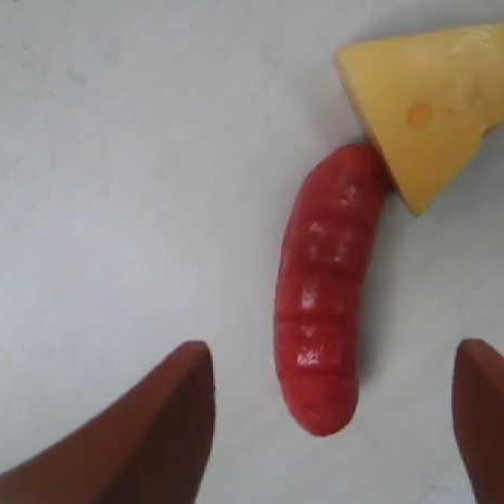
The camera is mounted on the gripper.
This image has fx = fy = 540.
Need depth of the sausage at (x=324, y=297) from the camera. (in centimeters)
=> The camera is 16 cm from the sausage at (x=324, y=297).
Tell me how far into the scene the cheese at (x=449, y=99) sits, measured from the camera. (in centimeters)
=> 15 cm, roughly.
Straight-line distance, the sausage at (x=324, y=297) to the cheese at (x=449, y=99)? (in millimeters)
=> approx 66 mm
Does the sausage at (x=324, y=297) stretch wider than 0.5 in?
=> yes
